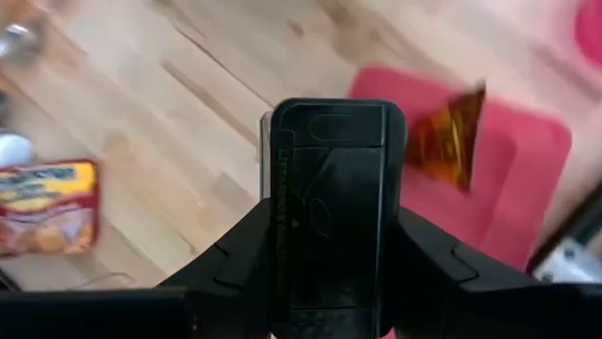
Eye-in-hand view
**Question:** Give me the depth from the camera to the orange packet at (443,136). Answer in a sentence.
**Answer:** The orange packet at (443,136) lies at roughly 292mm from the camera.

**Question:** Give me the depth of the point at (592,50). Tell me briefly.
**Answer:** The point at (592,50) lies at roughly 334mm from the camera.

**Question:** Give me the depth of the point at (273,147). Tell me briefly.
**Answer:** The point at (273,147) lies at roughly 82mm from the camera.

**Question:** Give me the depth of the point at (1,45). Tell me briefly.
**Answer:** The point at (1,45) lies at roughly 420mm from the camera.

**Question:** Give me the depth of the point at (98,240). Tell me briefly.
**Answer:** The point at (98,240) lies at roughly 413mm from the camera.

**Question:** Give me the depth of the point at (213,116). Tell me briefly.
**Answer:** The point at (213,116) lies at roughly 391mm from the camera.

